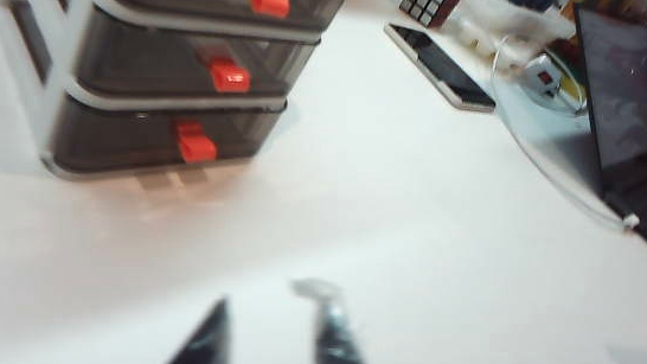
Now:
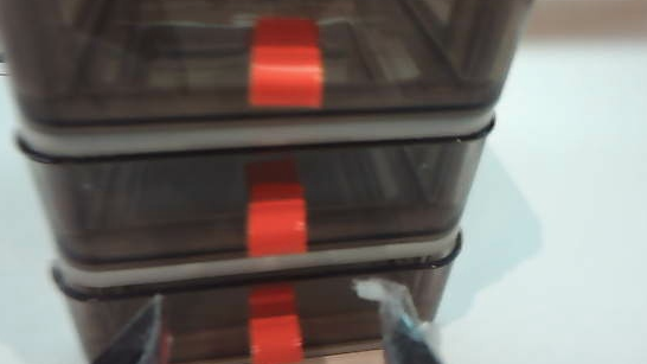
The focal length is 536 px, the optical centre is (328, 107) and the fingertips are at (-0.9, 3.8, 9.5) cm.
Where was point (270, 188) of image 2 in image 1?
[219, 60]
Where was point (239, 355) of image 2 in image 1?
[157, 164]
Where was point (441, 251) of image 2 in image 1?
[280, 105]
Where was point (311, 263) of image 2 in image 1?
[223, 105]
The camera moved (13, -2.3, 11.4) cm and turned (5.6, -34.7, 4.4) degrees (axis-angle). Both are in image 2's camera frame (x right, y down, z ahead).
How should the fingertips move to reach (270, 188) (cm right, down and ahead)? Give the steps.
In image 1: (219, 60)
Lens distortion: small
Corrected for the turn = (219, 60) rotated by (-5.6, 34.7, -4.4) degrees = (556, 108)
Disparity in x = 556 - 270 = 286 px
Pixels from centre = 556 - 328 = 228 px
Depth = (focal length · move right - pixels from centre · move ahead) / disparity = (536 · 13 - 228 · 11.4) / 286 = (6968 - 2599.2) / 286 = 4368.8 / 286 = 15.3 cm
Right of the camera = (x - centre x) · depth / focal length = (270 - 328) · 15.3 / 536 = -1.7 cm
Down from the camera = (y - centre y) · depth / focal length = (188 - 107) · 15.3 / 536 = 2.3 cm
Offset = (right, down, depth) - fingertips = (-1.7, 2.3, 15.3) - (-0.9, 3.8, 9.5) = (-0.8, -1.5, 5.8) cm
Between the fingers? no
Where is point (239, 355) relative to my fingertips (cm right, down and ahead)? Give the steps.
In image 1: (157, 164)
Lens distortion: small
Corrected for the turn = (157, 164) rotated by (-5.6, 34.7, -4.4) degrees = (499, 219)
Disparity in x = 499 - 239 = 260 px
Pixels from centre = 499 - 328 = 171 px
Depth = (focal length · move right - pixels from centre · move ahead) / disparity = (536 · 13 - 171 · 11.4) / 260 = (6968 - 1949.4) / 260 = 5018.6 / 260 = 19.3 cm
Right of the camera = (x - centre x) · depth / focal length = (239 - 328) · 19.3 / 536 = -3.2 cm
Down from the camera = (y - centre y) · depth / focal length = (355 - 107) · 19.3 / 536 = 8.9 cm
Offset = (right, down, depth) - fingertips = (-3.2, 8.9, 19.3) - (-0.9, 3.8, 9.5) = (-2.3, 5.1, 9.8) cm
Between the fingers? no
